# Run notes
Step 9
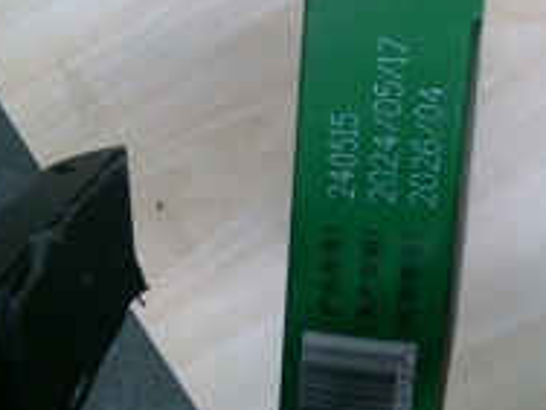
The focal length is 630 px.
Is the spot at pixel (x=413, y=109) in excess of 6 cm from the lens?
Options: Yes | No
Yes
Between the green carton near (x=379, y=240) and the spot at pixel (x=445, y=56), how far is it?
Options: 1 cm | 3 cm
3 cm
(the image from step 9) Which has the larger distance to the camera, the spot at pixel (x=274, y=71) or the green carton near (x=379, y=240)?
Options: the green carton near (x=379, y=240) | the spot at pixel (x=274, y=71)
the spot at pixel (x=274, y=71)
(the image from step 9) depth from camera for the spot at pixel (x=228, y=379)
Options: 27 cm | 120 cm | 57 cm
27 cm
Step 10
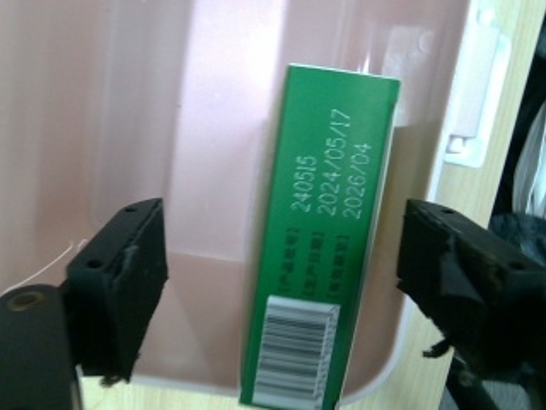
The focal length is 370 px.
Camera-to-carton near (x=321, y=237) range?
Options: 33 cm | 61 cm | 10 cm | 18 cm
10 cm
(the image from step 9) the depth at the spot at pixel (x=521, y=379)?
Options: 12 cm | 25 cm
25 cm
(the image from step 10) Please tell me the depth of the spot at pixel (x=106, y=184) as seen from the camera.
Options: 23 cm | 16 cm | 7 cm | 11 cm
23 cm
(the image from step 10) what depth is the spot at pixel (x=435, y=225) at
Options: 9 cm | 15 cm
9 cm
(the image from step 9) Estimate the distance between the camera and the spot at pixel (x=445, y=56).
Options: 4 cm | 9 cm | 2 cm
9 cm
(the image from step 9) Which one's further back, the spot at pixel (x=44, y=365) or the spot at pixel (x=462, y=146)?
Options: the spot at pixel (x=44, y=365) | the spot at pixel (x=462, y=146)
the spot at pixel (x=462, y=146)
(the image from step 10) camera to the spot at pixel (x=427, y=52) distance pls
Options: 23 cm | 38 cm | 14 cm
23 cm
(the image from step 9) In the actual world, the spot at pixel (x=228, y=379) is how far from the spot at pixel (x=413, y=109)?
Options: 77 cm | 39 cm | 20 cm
20 cm
